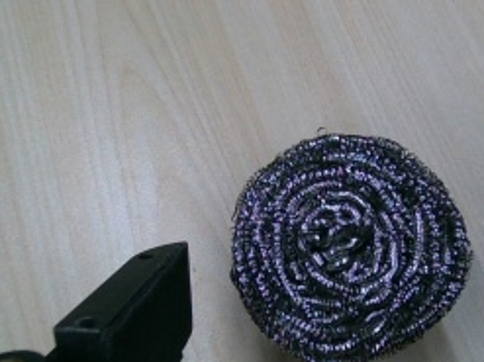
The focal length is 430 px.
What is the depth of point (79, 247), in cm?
13.8
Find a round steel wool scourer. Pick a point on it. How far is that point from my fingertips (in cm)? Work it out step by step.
Where the fingertips would meet: at (340, 267), depth ≈ 11.2 cm
Round steel wool scourer: at (351, 249), depth ≈ 9.6 cm
Forward = object depth - fingertip depth = 9.6 - 11.2 = -1.6 cm
Right of the fingertips ≈ 0.1 cm
Down from the fingertips ≈ -0.5 cm
Total distance = √(forward² + right² + down²) = √((-1.6)² + 0.1² + (-0.5)²) = 1.7 cm
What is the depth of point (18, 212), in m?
0.14
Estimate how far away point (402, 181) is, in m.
0.10
